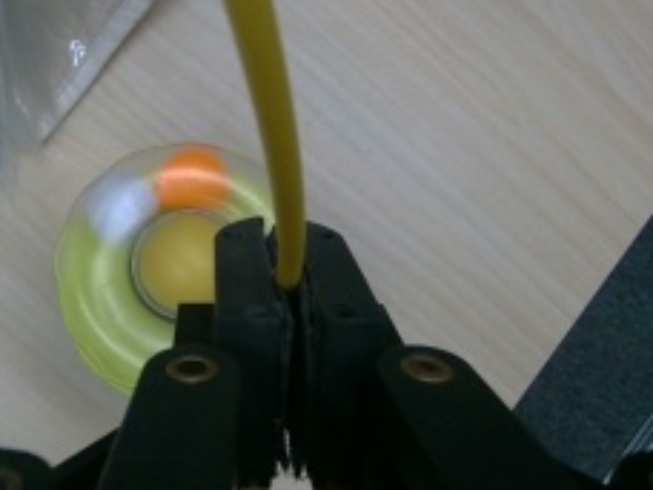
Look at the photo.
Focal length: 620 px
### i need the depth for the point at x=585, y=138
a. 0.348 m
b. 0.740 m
a

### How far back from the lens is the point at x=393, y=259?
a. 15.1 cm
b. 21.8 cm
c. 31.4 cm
c

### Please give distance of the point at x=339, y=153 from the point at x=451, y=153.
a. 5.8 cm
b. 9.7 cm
a

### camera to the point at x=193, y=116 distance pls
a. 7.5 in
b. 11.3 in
b

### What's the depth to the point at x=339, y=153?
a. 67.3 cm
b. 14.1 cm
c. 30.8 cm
c

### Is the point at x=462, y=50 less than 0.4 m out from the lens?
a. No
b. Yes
b

